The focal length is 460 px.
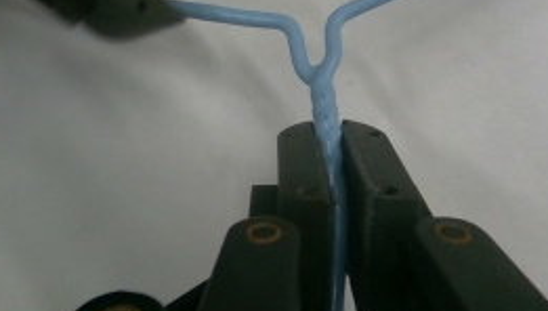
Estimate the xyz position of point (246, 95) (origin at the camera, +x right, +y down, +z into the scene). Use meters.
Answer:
(-0.009, -0.019, 0.146)

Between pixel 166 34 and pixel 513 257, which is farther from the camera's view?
pixel 166 34

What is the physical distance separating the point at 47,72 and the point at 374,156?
12.0cm

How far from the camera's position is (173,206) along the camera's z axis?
0.141m

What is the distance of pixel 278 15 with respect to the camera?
15.1 centimetres

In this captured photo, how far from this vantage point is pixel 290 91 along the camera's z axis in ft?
0.477

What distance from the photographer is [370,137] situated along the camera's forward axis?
98 millimetres

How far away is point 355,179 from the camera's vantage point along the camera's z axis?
84mm

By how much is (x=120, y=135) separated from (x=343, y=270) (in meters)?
0.092

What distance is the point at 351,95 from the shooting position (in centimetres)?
14.3

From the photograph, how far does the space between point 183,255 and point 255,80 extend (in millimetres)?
58

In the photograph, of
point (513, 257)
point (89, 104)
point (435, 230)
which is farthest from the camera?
point (89, 104)

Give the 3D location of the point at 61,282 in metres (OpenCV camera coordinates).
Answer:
(-0.064, 0.038, 0.139)

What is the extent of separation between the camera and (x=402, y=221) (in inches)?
2.96

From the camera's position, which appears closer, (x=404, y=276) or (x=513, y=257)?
(x=404, y=276)

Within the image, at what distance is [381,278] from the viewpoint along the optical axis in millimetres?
77

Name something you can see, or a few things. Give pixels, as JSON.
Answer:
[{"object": "blue wire hanger", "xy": [318, 83]}]

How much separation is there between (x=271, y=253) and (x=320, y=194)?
0.051 ft
